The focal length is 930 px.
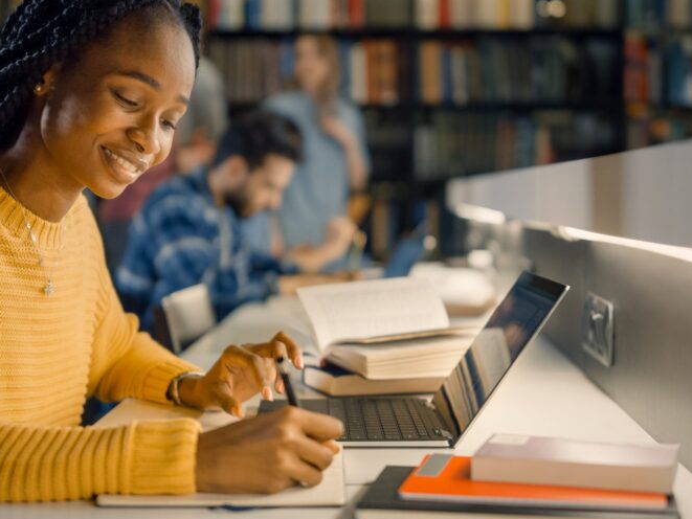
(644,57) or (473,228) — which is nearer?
(473,228)

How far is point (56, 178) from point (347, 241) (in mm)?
2812

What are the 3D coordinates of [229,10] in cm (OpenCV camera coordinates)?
(-56, -120, 447)

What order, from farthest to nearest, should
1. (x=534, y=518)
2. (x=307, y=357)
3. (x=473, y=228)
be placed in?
(x=473, y=228) > (x=307, y=357) > (x=534, y=518)

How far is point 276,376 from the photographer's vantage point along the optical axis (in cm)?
117

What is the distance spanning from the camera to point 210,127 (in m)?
4.37

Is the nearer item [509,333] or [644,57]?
[509,333]

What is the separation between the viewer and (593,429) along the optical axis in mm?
1133

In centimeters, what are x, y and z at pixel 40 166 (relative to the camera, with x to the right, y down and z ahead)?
(-38, -12, 116)

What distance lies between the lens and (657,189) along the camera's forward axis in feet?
2.98

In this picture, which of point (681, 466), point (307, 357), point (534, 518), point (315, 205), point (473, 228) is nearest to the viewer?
point (534, 518)

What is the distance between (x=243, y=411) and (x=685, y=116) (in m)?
4.00

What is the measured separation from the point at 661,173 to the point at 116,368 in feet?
2.76

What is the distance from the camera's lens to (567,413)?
3.99 ft

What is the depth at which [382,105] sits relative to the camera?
4.56 metres

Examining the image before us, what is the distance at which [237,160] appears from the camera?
3493mm

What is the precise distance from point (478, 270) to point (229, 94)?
6.93 ft

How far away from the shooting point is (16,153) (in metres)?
1.16

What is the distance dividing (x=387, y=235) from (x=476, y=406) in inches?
141

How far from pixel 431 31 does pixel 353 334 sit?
324 cm

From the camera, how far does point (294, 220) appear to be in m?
4.43

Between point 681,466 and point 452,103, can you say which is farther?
point 452,103

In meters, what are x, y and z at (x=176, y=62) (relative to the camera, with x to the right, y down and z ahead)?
(-0.20, -0.24, 1.11)
